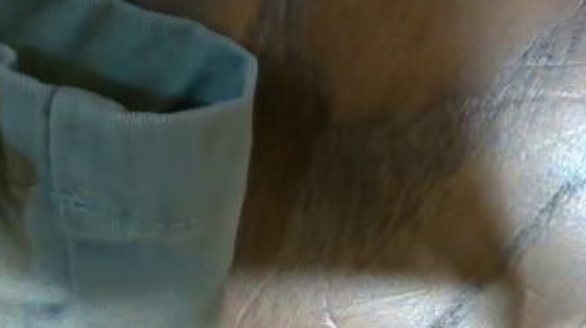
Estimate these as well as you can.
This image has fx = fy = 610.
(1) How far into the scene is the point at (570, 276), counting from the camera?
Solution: 10.1 cm
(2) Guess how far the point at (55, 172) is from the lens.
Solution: 8.4 cm
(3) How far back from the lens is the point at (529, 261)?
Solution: 10.0 cm
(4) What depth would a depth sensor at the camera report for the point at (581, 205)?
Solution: 9.6 cm
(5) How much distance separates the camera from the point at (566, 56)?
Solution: 8.8 cm
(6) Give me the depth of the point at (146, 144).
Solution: 8.0 cm
